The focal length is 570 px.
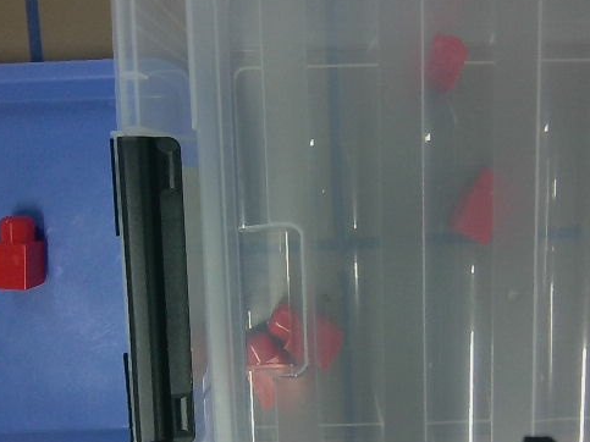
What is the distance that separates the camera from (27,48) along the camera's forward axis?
47.0 centimetres

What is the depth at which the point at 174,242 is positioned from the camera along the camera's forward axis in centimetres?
31.4

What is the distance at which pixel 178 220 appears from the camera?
31.3 centimetres

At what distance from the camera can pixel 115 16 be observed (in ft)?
0.995

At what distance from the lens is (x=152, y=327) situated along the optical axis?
12.27 inches

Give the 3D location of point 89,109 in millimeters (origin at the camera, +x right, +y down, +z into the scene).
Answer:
(-168, -91, 471)

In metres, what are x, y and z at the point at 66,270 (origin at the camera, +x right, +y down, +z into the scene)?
(-0.194, 0.042, 0.483)

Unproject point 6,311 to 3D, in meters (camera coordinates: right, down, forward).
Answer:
(-0.248, 0.078, 0.486)

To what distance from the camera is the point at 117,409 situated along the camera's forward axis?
49.2cm

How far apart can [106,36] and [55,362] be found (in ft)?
0.914

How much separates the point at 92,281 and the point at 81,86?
0.161 meters

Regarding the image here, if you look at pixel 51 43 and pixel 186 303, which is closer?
pixel 186 303

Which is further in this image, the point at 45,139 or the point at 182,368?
the point at 45,139

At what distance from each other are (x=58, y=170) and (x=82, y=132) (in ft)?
0.125

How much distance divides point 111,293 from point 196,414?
0.191 meters

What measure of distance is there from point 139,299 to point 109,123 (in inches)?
8.48

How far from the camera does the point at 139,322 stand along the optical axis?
0.310 meters

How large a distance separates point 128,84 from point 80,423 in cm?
33.0

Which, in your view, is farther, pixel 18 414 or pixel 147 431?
pixel 18 414

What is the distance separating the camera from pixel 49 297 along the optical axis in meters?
0.485

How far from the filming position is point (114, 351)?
48.7 cm
